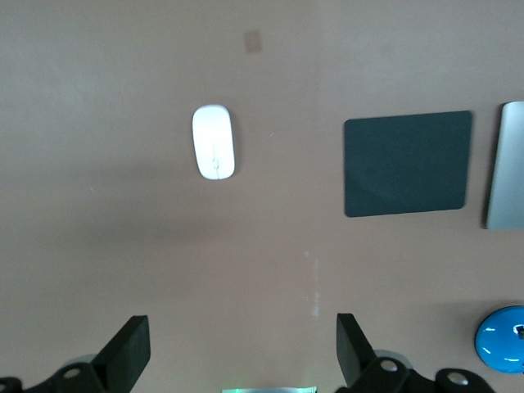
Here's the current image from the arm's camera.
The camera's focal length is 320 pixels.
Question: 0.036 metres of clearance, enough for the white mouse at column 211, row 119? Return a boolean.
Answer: false

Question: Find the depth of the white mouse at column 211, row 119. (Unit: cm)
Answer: The camera sees the white mouse at column 211, row 119 at a depth of 48.5 centimetres.

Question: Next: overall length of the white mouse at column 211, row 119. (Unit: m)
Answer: From one end to the other, the white mouse at column 211, row 119 is roughly 0.115 metres.

